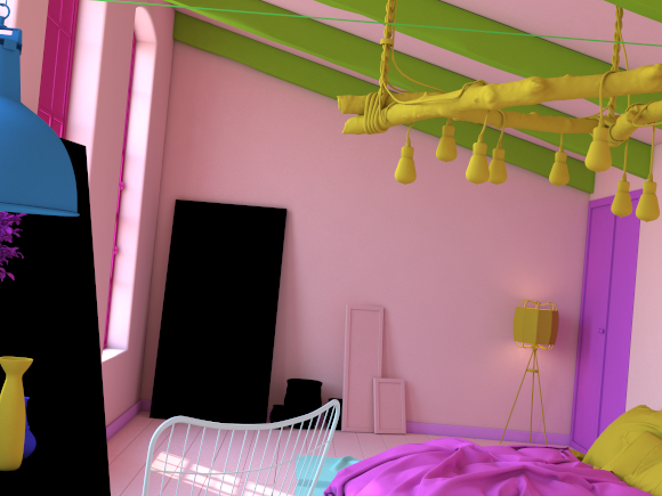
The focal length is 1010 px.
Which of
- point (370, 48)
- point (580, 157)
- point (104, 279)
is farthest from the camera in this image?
point (580, 157)

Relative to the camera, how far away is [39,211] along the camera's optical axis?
10.2 ft

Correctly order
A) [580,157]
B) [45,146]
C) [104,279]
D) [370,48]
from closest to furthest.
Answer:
[45,146]
[104,279]
[370,48]
[580,157]

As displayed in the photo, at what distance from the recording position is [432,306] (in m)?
10.6

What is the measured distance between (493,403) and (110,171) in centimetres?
490

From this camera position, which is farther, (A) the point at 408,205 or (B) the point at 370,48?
(A) the point at 408,205

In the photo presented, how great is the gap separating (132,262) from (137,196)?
2.03ft

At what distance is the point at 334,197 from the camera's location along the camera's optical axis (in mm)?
10549

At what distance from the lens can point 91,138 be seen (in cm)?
714

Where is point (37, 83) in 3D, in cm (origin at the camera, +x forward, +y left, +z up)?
(556, 161, 90)

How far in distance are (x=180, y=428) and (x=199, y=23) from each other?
13.4 feet

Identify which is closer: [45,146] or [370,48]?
[45,146]

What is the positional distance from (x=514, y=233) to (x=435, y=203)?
0.89 meters

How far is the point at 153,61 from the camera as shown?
9.48 m

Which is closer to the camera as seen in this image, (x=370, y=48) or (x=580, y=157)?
(x=370, y=48)

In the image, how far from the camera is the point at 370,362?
10.4 meters

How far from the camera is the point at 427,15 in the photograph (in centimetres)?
689

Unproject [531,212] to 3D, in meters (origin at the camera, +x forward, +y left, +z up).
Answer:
(10.61, -2.11, 0.37)

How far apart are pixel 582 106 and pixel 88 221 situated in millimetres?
4364

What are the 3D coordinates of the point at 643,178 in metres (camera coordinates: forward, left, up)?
(8.89, -2.76, 0.62)

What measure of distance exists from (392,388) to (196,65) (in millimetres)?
3908

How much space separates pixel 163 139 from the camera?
411 inches

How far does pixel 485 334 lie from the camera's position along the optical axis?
10.6m
